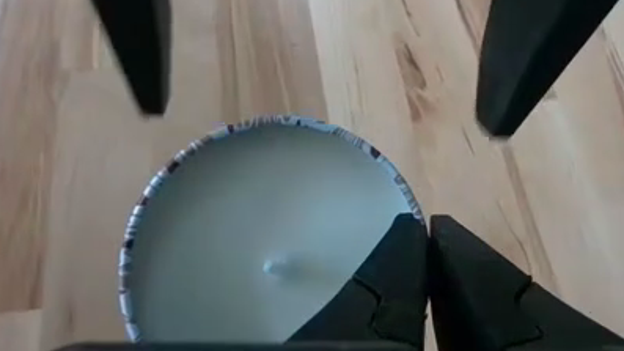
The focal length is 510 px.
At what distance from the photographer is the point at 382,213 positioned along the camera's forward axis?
0.107 metres

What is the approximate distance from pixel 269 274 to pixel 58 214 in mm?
172

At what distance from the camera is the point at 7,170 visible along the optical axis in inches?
9.98

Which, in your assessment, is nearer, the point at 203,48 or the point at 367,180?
the point at 367,180

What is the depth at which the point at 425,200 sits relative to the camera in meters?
0.250

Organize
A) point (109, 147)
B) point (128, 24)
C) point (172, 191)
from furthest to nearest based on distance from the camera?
point (109, 147) → point (172, 191) → point (128, 24)

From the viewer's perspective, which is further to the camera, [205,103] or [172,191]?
[205,103]

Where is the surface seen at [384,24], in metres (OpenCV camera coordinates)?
(0.043, -0.089, 0.294)

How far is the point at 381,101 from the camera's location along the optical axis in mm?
273

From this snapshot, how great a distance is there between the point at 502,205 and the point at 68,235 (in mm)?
204

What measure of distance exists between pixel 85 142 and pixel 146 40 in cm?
19.4

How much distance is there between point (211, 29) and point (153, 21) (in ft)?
0.713

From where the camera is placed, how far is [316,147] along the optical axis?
0.350ft

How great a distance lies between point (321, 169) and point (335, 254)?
18 millimetres

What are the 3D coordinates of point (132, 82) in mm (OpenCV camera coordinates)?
(-29, -15, 88)

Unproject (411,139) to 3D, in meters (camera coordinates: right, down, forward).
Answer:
(0.053, -0.019, 0.264)

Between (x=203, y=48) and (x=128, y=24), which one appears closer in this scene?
(x=128, y=24)

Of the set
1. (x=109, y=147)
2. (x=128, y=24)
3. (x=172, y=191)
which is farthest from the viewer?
(x=109, y=147)

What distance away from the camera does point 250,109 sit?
26.9 cm

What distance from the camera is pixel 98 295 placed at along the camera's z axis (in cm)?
23.1

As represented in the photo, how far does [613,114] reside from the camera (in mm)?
273

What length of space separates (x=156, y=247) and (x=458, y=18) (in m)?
0.253

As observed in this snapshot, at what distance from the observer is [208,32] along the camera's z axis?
0.946 feet
